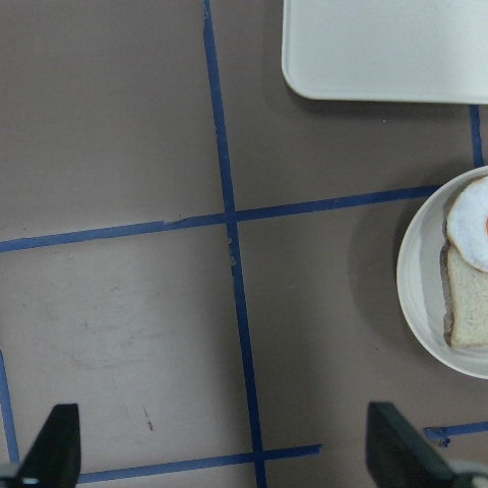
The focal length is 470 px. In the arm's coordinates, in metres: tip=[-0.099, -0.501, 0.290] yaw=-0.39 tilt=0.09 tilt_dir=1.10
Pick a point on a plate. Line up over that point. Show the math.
Plate: at (418, 263)
Where the gripper would land: (196, 298)
Offset right in the image ≈ 0.210 m
Offset up in the image ≈ 0.029 m
Image right, in the arm's axes = (cos(yaw), sin(yaw)) = (cos(-0.39), sin(-0.39)) = (0.925, -0.380)
Image up, in the arm's axes = (-sin(yaw), cos(yaw)) = (0.380, 0.925)
Move = offset right × image right + offset up × image up = 0.210 × (0.925, -0.380) + 0.029 × (0.380, 0.925) = (0.205, -0.053) m
New position = tip + move = (-0.099, -0.501) + (0.205, -0.053) = (0.106, -0.554) m
Length of the move = √(0.205² + (-0.053)²) = 0.212 m
Lined up before moving (within 0.02 m)? 0.212 ≥ 0.02, so no
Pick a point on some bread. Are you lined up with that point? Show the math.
Bread: at (475, 294)
Where the gripper would land: (196, 298)
Offset right in the image ≈ 0.257 m
Offset up in the image ≈ 0.000 m
Image right, in the arm's axes = (cos(yaw), sin(yaw)) = (cos(-0.39), sin(-0.39)) = (0.925, -0.380)
Image up, in the arm's axes = (-sin(yaw), cos(yaw)) = (0.380, 0.925)
Move = offset right × image right + offset up × image up = 0.257 × (0.925, -0.380) + 0.000 × (0.380, 0.925) = (0.238, -0.098) m
New position = tip + move = (-0.099, -0.501) + (0.238, -0.098) = (0.139, -0.599) m
Length of the move = √(0.238² + (-0.098)²) = 0.257 m
Lined up (within 0.02 m)? 0.257 ≥ 0.02, so no
